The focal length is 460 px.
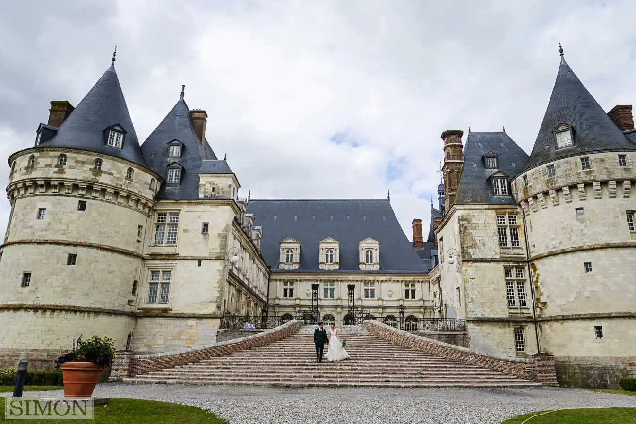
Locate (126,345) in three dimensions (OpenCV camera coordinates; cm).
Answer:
(-1102, 767, 2687)

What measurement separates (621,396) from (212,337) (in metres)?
20.1

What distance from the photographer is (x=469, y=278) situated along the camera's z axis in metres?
27.8

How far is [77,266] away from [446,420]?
2195 cm

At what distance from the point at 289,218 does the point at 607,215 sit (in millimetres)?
31143

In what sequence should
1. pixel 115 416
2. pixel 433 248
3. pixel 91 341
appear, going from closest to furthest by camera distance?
pixel 115 416 < pixel 91 341 < pixel 433 248

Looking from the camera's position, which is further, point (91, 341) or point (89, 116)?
point (89, 116)

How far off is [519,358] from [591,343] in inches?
262

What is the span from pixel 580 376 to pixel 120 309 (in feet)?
82.4

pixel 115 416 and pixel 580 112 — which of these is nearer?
pixel 115 416

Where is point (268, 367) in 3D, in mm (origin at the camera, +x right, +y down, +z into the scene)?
(-2083, 6565, 19606)

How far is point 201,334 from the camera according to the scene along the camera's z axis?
2703cm

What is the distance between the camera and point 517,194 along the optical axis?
2900 cm

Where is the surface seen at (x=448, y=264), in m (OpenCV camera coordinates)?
(9.40, 3.79, 32.98)

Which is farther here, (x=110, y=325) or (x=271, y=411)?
(x=110, y=325)

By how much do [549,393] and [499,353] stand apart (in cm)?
1063

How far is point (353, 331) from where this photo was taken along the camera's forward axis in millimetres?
28248

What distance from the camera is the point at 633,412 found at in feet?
36.3

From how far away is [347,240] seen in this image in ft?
151

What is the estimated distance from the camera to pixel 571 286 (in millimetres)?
24976

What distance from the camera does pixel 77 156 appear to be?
26470 millimetres

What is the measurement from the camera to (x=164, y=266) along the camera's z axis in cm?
2860

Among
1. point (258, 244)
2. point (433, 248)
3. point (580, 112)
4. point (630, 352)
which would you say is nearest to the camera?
point (630, 352)
